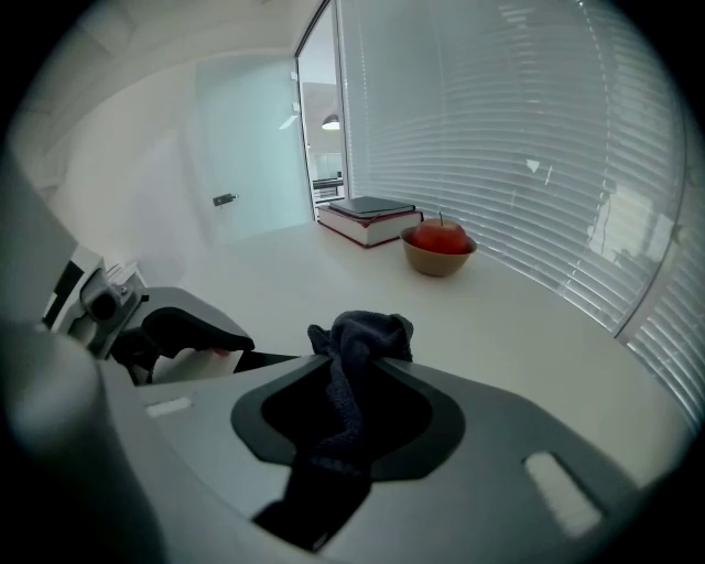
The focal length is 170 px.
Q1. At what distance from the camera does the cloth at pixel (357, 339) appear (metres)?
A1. 0.10m

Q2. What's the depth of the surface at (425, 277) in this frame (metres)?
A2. 0.24m

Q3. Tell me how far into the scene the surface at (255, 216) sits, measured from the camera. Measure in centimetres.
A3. 143cm

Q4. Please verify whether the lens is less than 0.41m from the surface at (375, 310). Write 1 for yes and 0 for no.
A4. 1

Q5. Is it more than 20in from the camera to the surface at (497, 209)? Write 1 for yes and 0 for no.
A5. 0

